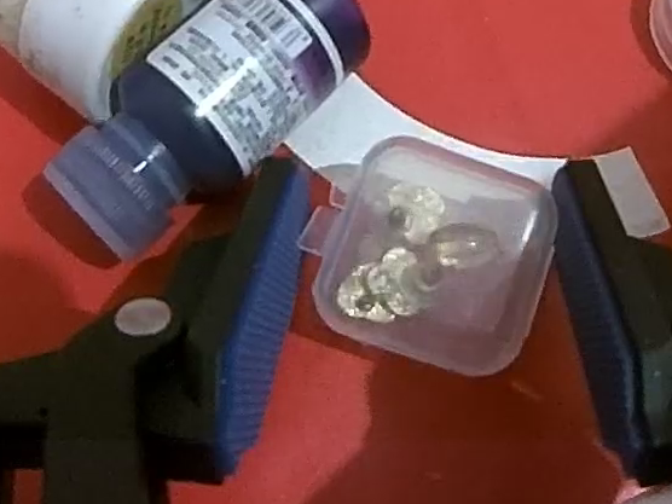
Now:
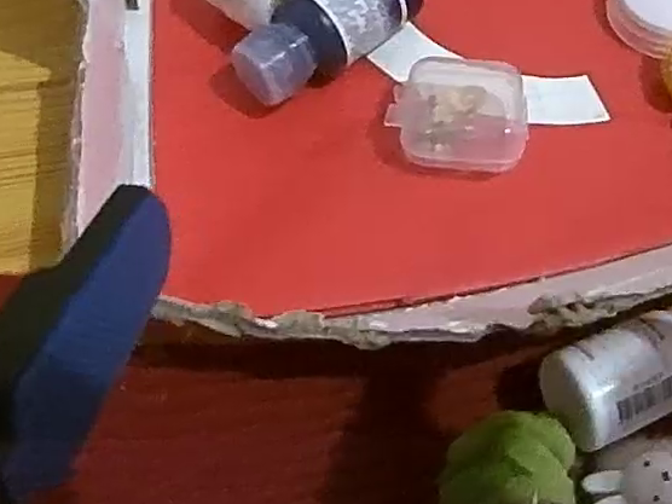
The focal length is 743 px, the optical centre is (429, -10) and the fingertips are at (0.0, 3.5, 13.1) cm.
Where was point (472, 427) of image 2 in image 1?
out of view
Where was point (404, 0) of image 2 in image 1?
[336, 49]
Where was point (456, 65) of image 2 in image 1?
[430, 153]
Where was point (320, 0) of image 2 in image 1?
[185, 80]
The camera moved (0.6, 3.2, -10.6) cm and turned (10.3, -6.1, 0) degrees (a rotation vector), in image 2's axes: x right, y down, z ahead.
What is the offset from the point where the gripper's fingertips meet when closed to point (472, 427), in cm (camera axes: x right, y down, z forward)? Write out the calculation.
Match in image 1: out of view, so can't triangulate
Estimated depth ≈ 14.7 cm
Right of the camera ≈ 1.0 cm
Down from the camera ≈ 9.9 cm
Offset = (right, down, depth) − fingertips = (1.0, 9.9, 14.7) − (0.0, 3.5, 13.1) = (1.0, 6.4, 1.6) cm
Would the fingertips close on that exact spot? no
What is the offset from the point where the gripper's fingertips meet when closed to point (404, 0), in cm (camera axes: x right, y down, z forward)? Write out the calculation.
Match in image 1: (336, 49)
Lens distortion: small
With the camera's turn undone = (336, 49) rotated by (-10.3, 6.1, 0) degrees = (414, 186)
Shift in y = 186 − 0 = 186 px
Pixels from centre = 186 − (-10) = 196 px
Depth = (focal length × move down − pixels from centre × move ahead) / shift = (743 × 3.2 − 196 × (-10.6)) / 186 = (2377.6 − (-2077.6)) / 186 = 4455.2 / 186 = 24.0 cm
Right of the camera = (x − centre x) × depth / focal length = (404 − 429) × 24.0 / 743 = -0.8 cm
Down from the camera = (y − centre y) × depth / focal length = (0 − (-10)) × 24.0 / 743 = 0.3 cm
Offset = (right, down, depth) − fingertips = (-0.8, 0.3, 24.0) − (0.0, 3.5, 13.1) = (-0.8, -3.2, 10.9) cm
Would the fingertips close on that exact spot? no
